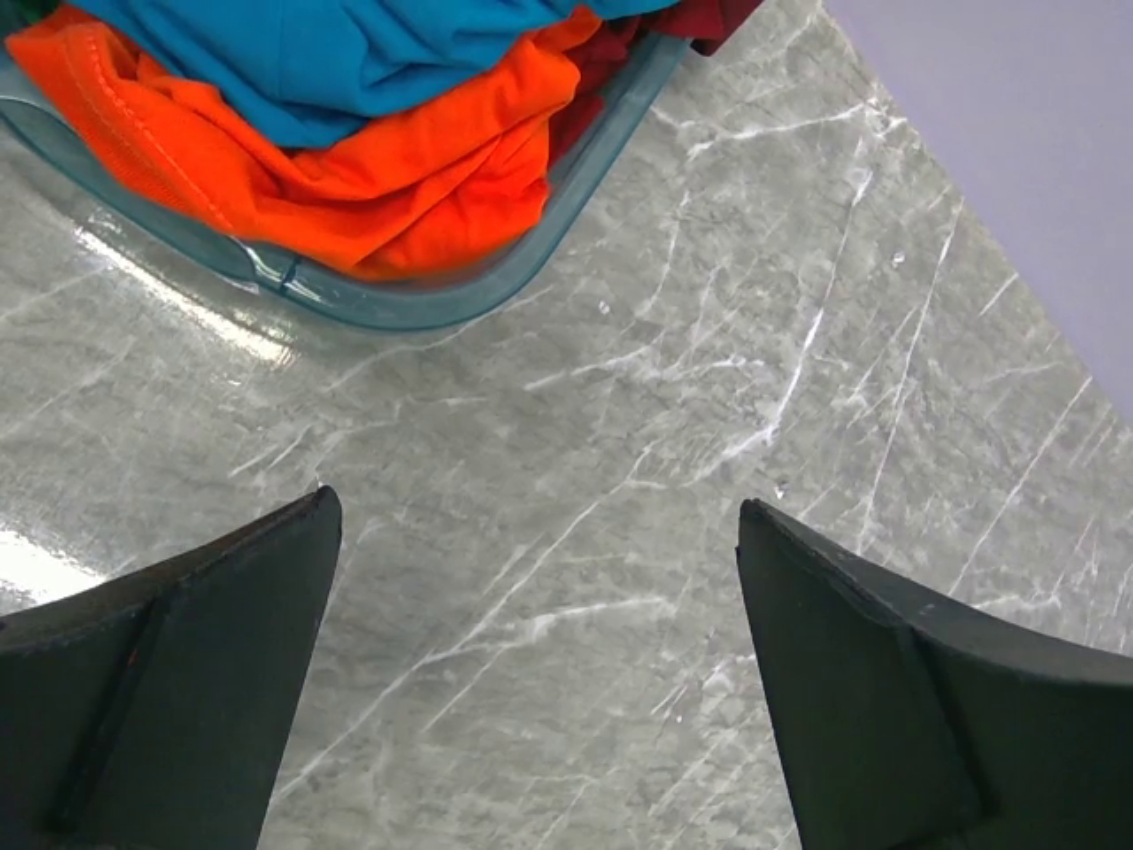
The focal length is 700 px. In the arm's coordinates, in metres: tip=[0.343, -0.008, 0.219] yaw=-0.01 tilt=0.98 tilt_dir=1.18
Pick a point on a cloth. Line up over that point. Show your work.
Cloth: pixel (438, 181)
Spot straight below the gripper: (339, 463)
Error right in the picture ≈ 0.017 m
Error up in the picture ≈ 0.111 m
Picture right, in the arm's axes = (cos(yaw), sin(yaw)) = (cos(-0.01), sin(-0.01)) = (1.000, -0.010)
Picture up, in the arm's axes = (-sin(yaw), cos(yaw)) = (0.010, 1.000)
Move = error right · picture right + error up · picture up = 0.017 · (1.000, -0.010) + 0.111 · (0.010, 1.000) = (0.018, 0.111) m
New position = tip + move = (0.343, -0.008) + (0.018, 0.111) = (0.361, 0.103) m
Distance to move = √(0.018² + 0.111²) = 0.112 m
Lined up already (within 0.02 m)? 0.112 ≥ 0.02, so no
